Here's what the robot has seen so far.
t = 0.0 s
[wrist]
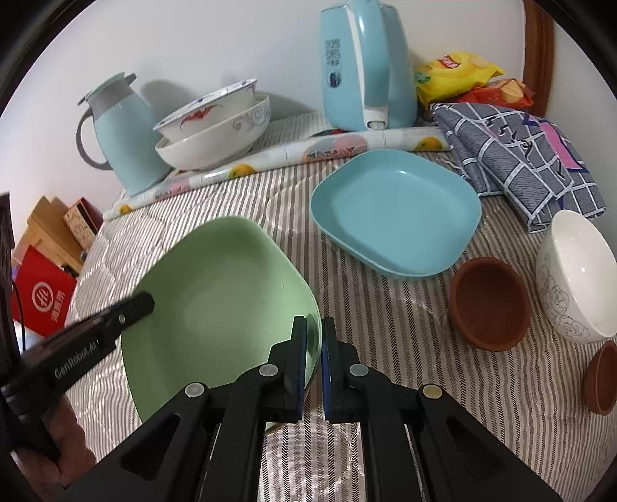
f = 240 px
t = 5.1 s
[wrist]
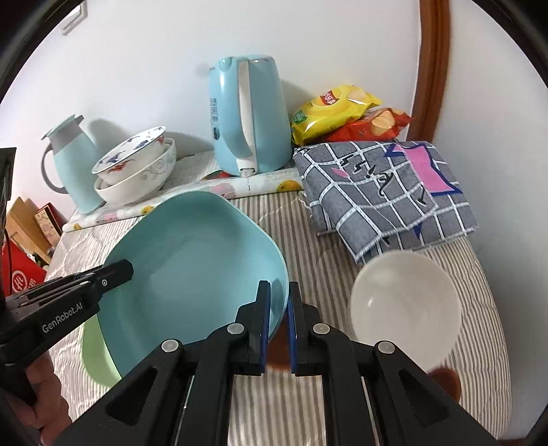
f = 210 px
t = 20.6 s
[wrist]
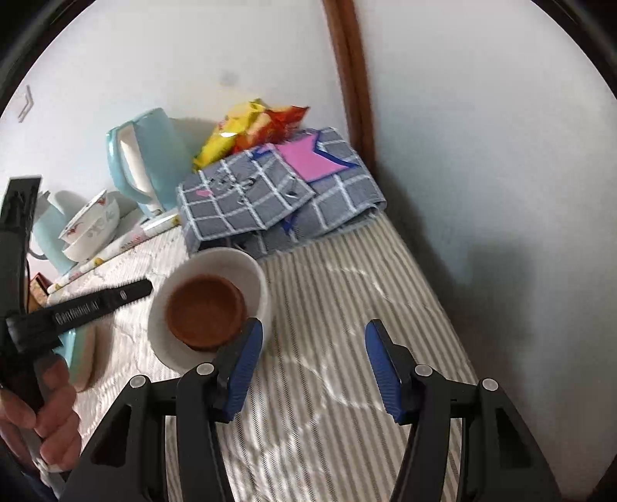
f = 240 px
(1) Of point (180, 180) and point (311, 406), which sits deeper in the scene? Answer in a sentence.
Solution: Point (180, 180) is farther.
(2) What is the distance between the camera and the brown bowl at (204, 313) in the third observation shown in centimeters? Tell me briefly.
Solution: About 19.3cm.
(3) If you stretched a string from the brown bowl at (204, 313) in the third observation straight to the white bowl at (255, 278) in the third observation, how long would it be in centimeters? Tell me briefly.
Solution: Estimated: 5.7cm.
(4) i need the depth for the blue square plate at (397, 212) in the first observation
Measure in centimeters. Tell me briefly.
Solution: Close to 21.3cm.
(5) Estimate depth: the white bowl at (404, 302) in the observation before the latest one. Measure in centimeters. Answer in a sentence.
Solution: Its depth is about 20.5cm.
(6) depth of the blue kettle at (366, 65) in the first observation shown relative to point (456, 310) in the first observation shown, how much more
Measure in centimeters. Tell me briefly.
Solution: Just about 4.3cm.
